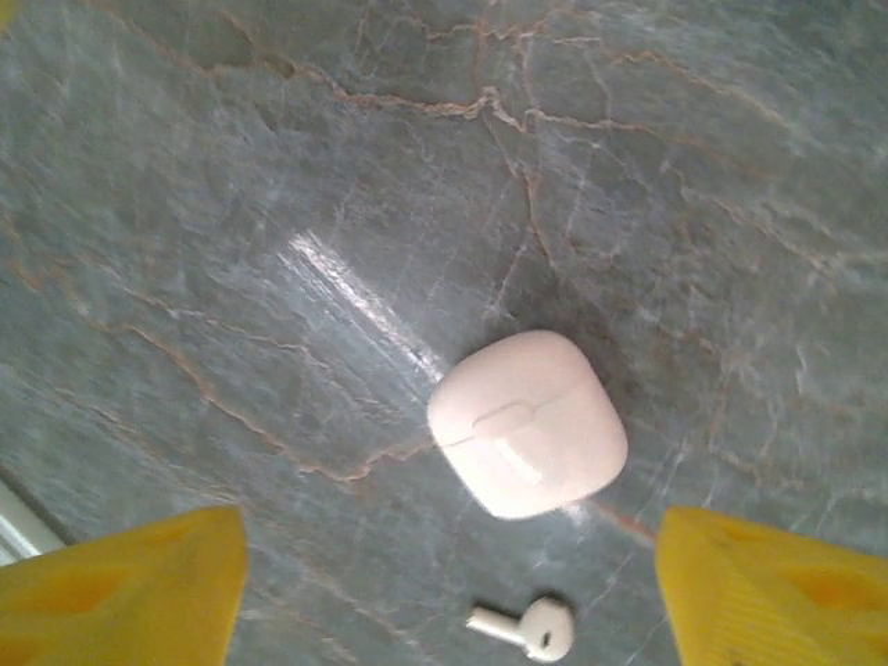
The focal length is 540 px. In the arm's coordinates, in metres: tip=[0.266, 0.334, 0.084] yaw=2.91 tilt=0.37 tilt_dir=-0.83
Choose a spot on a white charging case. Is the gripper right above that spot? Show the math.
White charging case: at (527, 423)
Going straight down, the gripper lands at: (503, 434)
Gap right in the picture ≈ 0.007 m
Gap up in the picture ≈ 0.003 m
Picture right, in the arm's axes = (cos(yaw), sin(yaw)) = (cos(2.91), sin(2.91)) = (-0.973, 0.230)
Picture up, in the arm's axes = (-sin(yaw), cos(yaw)) = (-0.230, -0.973)
Move = gap right * picture right + gap up * picture up = 0.007 * (-0.973, 0.230) + 0.003 * (-0.230, -0.973) = (-0.008, -0.001) m
New position = tip + move = (0.266, 0.334) + (-0.008, -0.001) = (0.258, 0.333) m
Length of the move = sqrt((-0.008)^2 + (-0.001)^2) = 0.008 m
Lined up (within 0.02 m)? 0.008 < 0.02, so yes
